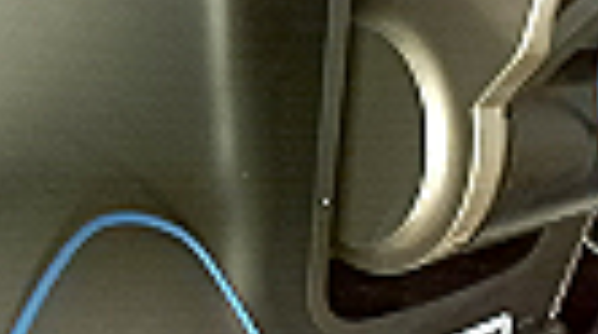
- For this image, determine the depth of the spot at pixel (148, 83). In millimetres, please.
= 198
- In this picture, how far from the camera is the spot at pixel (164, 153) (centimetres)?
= 20.5
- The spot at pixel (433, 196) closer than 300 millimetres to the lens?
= Yep.
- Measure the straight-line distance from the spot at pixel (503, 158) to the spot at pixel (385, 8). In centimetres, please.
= 7.4
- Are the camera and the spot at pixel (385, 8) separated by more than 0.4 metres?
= Nope.
